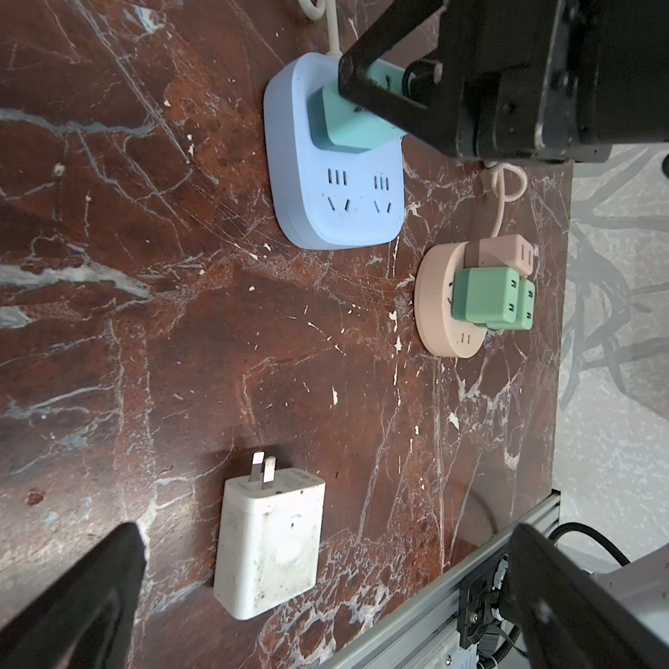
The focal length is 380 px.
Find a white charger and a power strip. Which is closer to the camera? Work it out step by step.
White charger: pixel (270, 551), depth ≈ 19.3 cm
Power strip: pixel (337, 191), depth ≈ 21.7 cm
Depths: 19.3 < 21.7
Closer to the camera: white charger
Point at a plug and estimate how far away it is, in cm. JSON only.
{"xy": [349, 124], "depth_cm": 19.1}
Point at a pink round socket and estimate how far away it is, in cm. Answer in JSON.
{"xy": [438, 330], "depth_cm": 32.5}
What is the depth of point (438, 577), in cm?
39.0
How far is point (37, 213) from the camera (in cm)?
14.6
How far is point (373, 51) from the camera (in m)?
0.161
